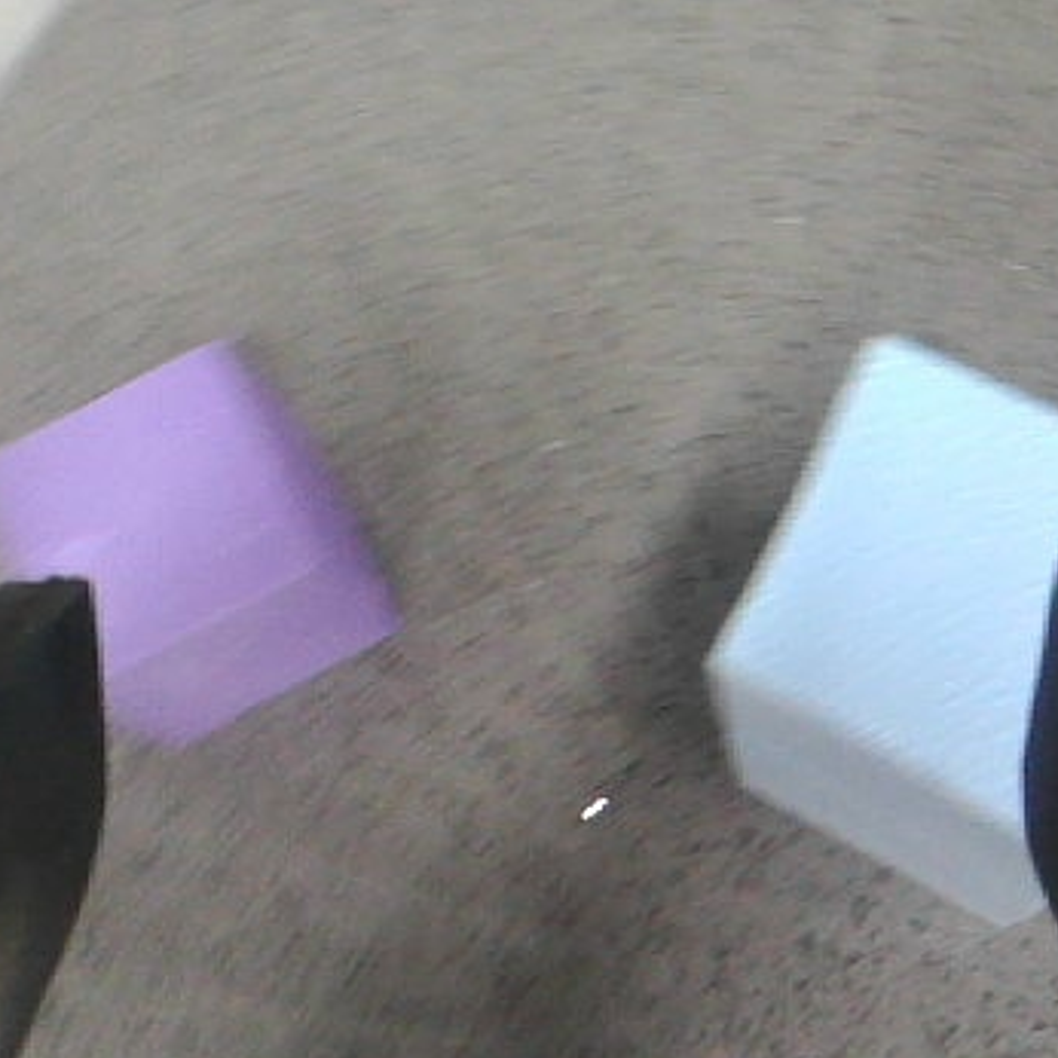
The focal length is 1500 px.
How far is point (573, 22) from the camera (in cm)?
41.8
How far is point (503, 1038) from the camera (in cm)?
31.2
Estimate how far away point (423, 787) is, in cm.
33.5
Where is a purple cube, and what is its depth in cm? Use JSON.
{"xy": [181, 493], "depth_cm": 30.9}
